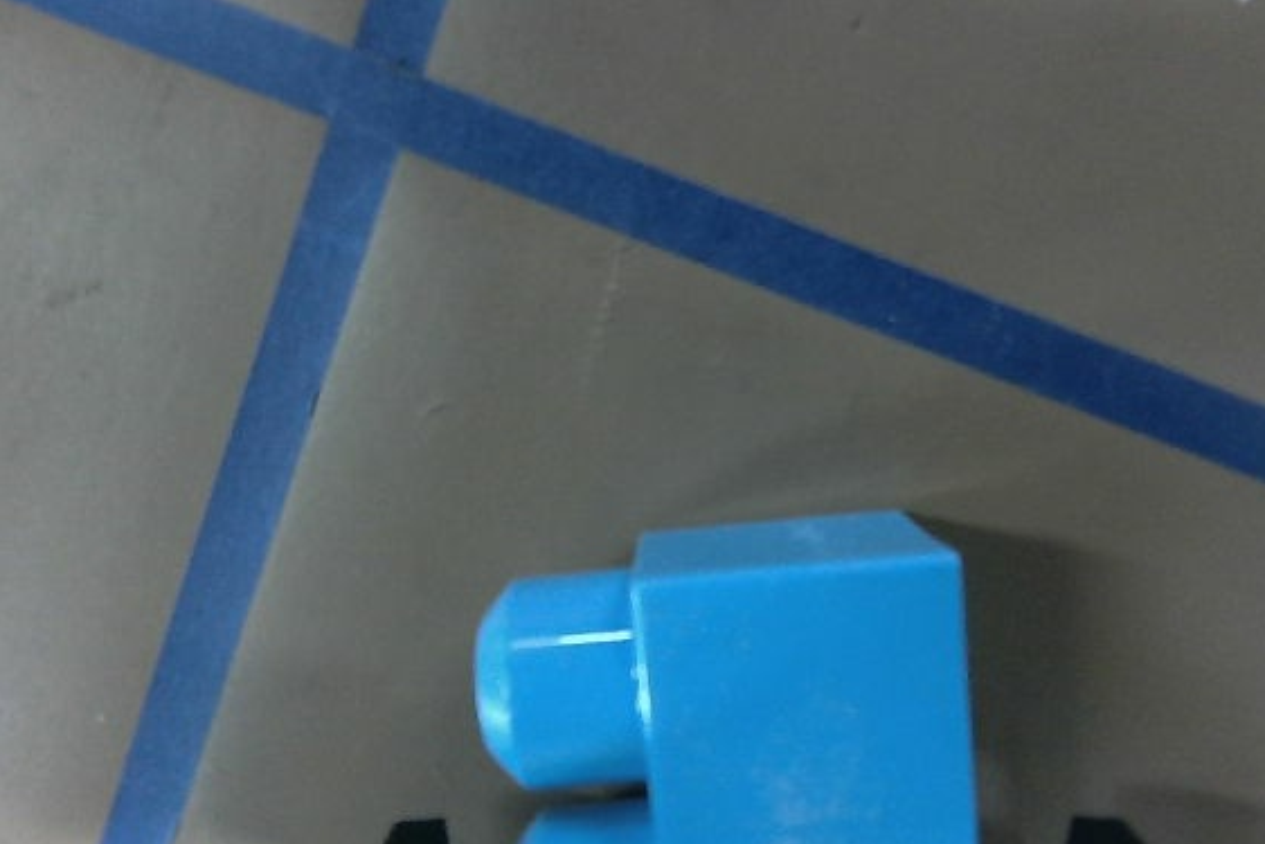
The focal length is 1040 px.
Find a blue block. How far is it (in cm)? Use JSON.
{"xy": [766, 674], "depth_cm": 12.0}
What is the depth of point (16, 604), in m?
0.149
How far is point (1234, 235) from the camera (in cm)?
14.6
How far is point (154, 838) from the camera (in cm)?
15.3
